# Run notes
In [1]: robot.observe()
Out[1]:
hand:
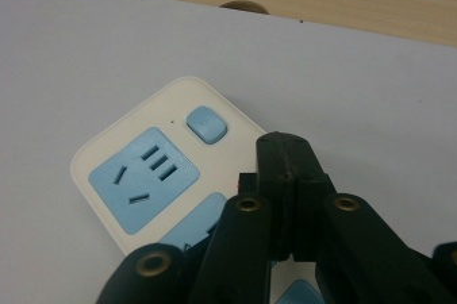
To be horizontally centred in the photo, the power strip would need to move right.
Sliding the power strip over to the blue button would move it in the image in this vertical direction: up.
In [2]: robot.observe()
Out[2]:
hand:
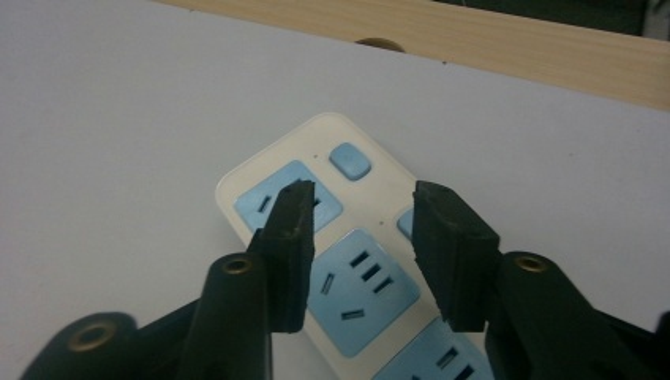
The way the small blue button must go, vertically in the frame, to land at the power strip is down.
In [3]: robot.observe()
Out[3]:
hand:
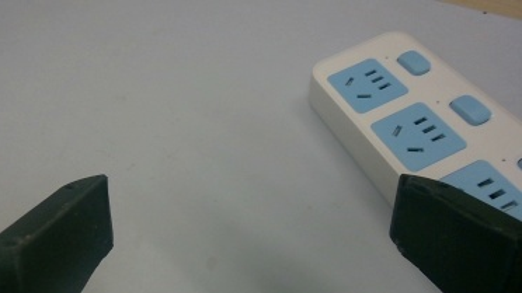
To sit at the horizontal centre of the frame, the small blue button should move left.
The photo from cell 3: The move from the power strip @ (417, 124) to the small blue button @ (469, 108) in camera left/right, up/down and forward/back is 1.0 inches to the right, 0.3 inches up and 0.1 inches back.
